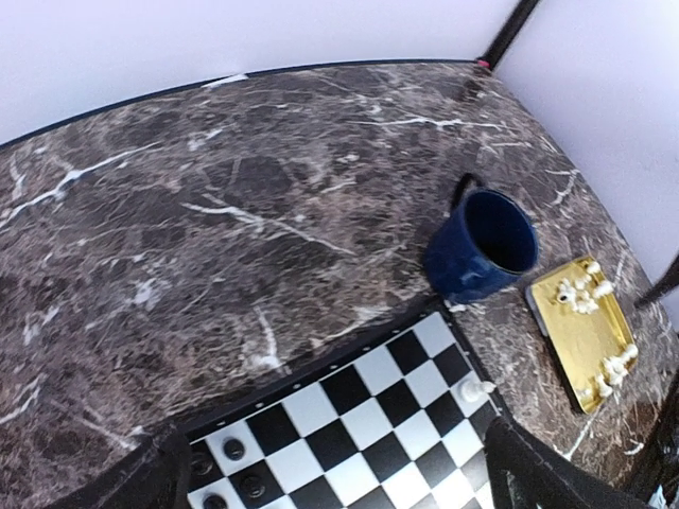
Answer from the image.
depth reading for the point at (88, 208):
295 millimeters.
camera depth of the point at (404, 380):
283 millimeters.
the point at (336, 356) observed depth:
280 millimeters.
